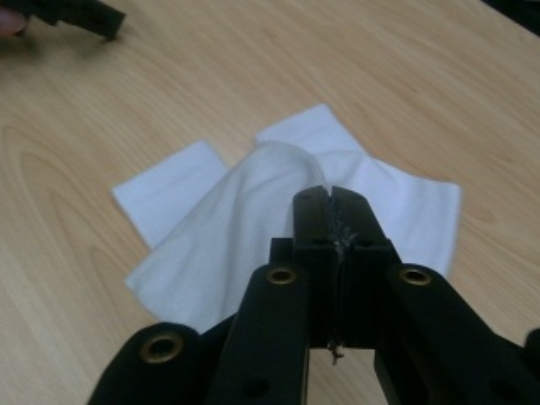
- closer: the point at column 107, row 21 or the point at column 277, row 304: The point at column 277, row 304.
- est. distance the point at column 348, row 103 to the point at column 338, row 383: 0.212 m.
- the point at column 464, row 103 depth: 0.318 m.
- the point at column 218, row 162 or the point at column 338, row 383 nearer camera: The point at column 338, row 383.
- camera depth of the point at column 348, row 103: 0.304 m.
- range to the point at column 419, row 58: 0.343 m.
